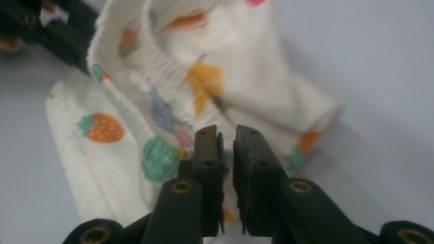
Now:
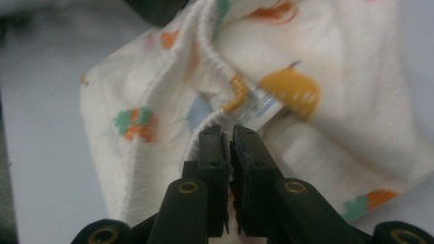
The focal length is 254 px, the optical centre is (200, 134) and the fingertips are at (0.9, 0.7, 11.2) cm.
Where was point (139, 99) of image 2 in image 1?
[100, 105]
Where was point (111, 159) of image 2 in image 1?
[76, 158]
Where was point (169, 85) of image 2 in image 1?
[127, 88]
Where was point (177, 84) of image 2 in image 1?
[132, 86]
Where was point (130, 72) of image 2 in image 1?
[92, 83]
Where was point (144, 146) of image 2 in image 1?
[108, 145]
